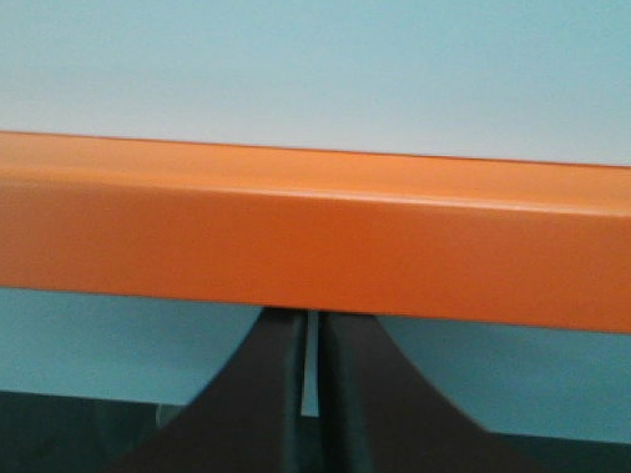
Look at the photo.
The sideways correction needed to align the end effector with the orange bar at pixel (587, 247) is 4 centimetres right.
